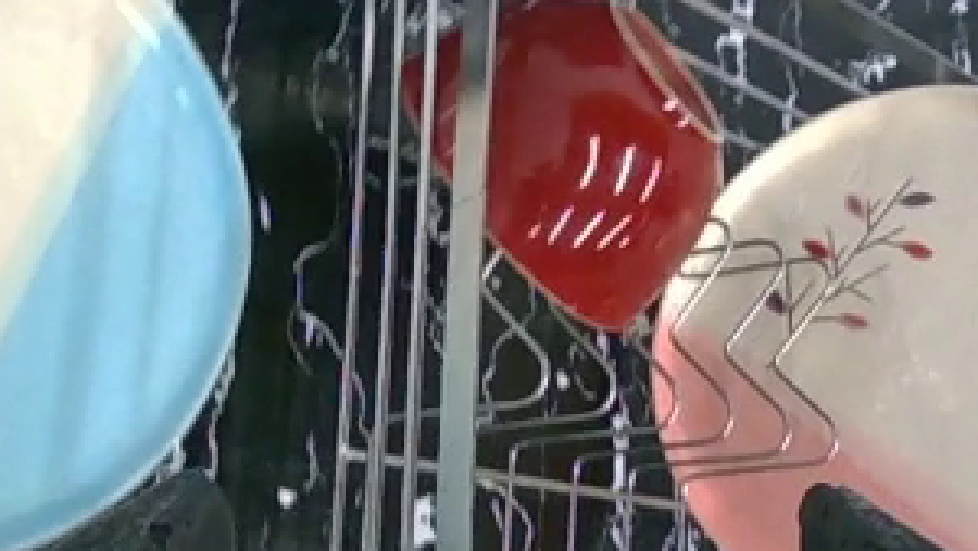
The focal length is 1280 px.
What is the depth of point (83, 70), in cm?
38.0
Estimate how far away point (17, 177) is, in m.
0.36
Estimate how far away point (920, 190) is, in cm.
49.1
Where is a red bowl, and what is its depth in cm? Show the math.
Location: (607, 128)
Edges: (596, 323), (612, 1)
Size in pixels = sqrt((612 - 596)^2 + (323 - 1)^2) = 322 px
Physical size: about 9.9 cm
Depth = focal length * physical size / size in pixels = 1280 * 9.9 / 322 = 39.4 cm
